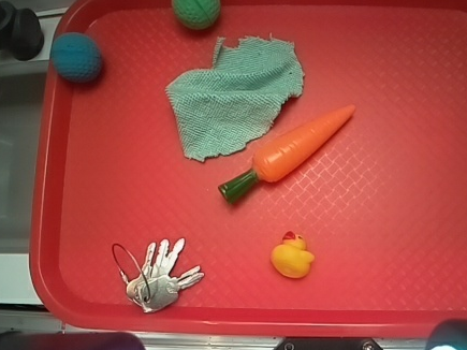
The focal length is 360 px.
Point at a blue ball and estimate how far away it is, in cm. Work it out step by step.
Location: (75, 57)
Endpoints: (50, 57), (101, 57)
Size in the image = 101 - 50 = 51 px
Actual size ~ 4.1 cm
Distance = focal length * actual size / size in the image = 360 * 4.1 / 51 = 28.9 cm
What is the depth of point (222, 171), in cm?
29.9
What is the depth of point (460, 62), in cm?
29.8
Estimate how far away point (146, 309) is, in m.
0.28
